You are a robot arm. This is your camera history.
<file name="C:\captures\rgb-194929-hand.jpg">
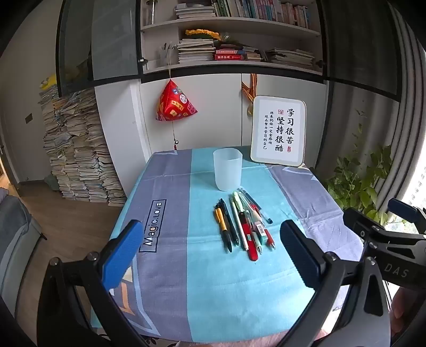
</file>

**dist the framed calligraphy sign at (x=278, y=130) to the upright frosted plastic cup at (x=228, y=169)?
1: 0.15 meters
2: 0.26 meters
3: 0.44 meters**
2

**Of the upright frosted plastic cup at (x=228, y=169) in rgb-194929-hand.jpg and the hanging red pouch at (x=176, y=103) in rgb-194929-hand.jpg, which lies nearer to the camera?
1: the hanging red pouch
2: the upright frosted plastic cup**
2

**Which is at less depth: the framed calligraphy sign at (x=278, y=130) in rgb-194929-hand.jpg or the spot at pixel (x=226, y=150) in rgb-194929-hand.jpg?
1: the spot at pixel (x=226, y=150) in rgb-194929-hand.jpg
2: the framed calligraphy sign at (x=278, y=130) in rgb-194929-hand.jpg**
1

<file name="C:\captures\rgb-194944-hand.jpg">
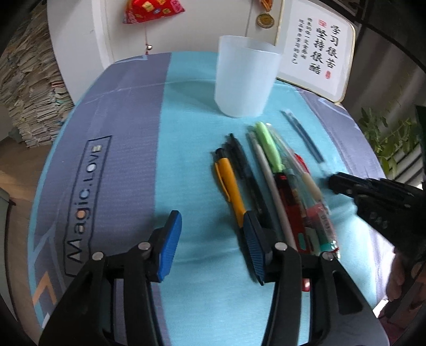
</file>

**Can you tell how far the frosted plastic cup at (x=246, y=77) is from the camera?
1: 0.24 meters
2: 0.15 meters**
2

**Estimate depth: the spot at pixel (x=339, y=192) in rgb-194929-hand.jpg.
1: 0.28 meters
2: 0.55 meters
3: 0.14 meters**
2

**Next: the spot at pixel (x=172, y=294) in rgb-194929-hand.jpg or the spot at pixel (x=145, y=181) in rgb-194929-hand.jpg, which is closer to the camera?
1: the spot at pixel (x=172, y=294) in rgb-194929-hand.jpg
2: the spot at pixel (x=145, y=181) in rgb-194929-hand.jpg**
1

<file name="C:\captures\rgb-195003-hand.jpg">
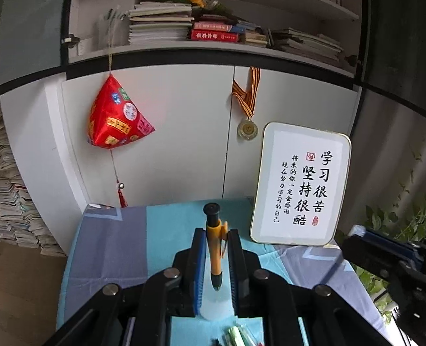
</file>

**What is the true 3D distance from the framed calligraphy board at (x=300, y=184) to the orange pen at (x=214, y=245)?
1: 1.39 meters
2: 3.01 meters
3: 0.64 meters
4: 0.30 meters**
4

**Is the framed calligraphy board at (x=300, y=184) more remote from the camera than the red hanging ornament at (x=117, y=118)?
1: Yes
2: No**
2

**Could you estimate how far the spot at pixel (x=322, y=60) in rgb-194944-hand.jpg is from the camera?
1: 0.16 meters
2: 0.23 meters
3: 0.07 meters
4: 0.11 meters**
2

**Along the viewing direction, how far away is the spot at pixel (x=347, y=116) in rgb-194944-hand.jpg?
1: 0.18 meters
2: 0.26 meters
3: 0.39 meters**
2

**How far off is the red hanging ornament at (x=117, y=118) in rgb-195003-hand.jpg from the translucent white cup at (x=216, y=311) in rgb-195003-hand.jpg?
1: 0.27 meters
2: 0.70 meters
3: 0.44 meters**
3

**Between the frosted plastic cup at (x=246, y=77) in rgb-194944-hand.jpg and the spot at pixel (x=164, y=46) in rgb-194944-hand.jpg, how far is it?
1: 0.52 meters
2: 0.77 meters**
1

